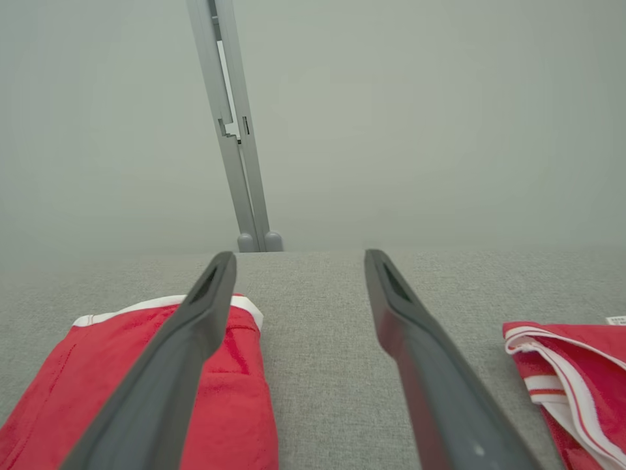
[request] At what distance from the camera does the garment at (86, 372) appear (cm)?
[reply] It's roughly 20.5 cm from the lens.
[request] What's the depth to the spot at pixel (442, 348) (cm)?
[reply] The depth is 7.2 cm.
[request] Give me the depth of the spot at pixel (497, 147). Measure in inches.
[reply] That's 25.1 in.
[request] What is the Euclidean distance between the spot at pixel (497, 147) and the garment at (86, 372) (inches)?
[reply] That's roughly 28.2 in.
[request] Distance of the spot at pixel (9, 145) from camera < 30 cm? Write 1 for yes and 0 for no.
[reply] 0
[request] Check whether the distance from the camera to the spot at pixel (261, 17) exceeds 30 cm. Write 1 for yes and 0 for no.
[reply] 1
